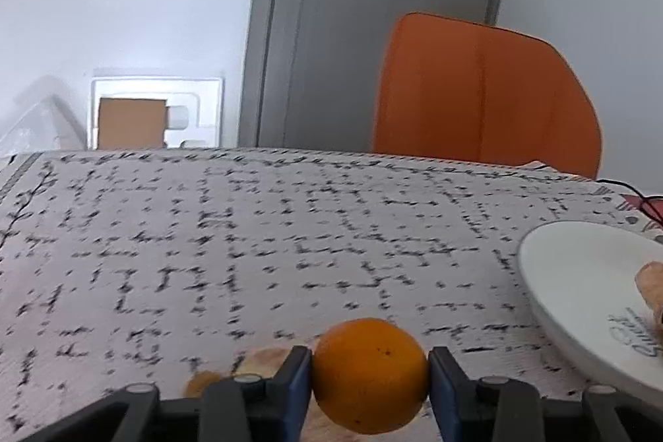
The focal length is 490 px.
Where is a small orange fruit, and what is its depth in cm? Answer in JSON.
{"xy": [369, 367], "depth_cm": 13.3}
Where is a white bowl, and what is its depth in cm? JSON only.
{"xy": [577, 269], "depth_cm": 35.2}
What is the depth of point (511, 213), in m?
0.450
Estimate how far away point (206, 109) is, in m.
1.581
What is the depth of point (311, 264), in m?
0.319
